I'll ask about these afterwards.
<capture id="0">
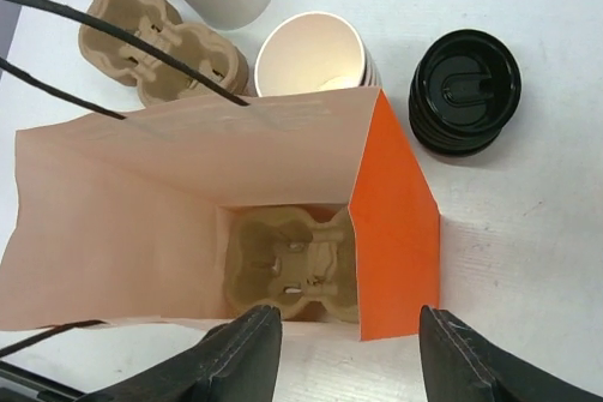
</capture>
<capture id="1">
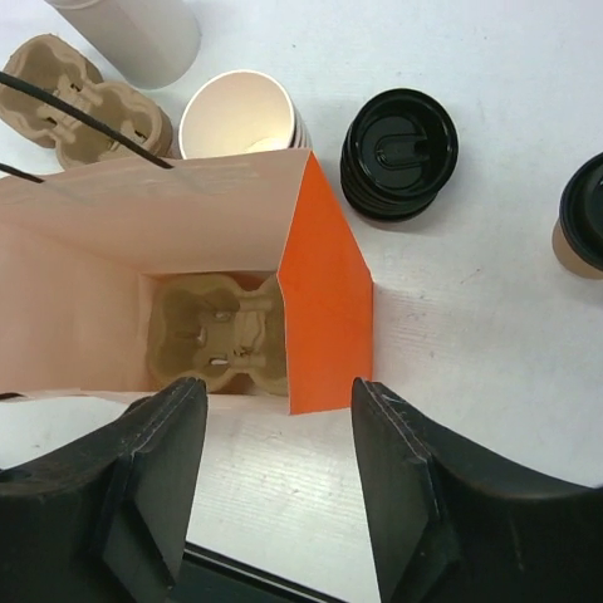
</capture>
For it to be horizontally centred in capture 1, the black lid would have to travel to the left.
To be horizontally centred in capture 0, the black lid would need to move left.
